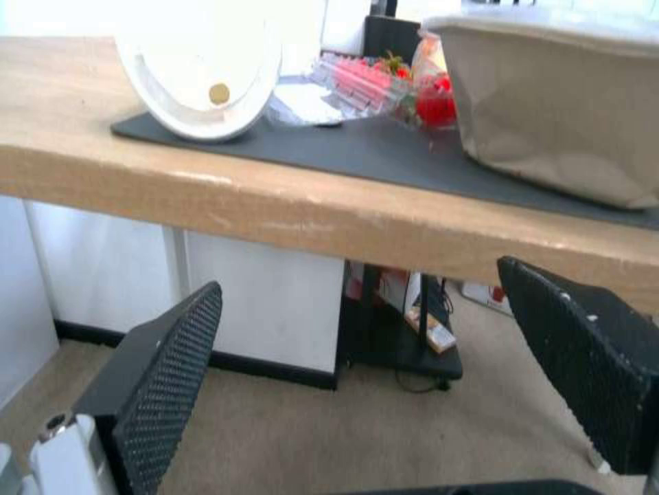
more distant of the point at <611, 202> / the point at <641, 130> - the point at <611, 202>
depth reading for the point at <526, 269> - 0.106 m
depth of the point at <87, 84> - 0.281 m
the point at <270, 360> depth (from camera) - 1.023 m
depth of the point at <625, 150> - 0.170 m
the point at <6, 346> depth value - 0.854 m
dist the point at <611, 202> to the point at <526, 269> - 0.130 m
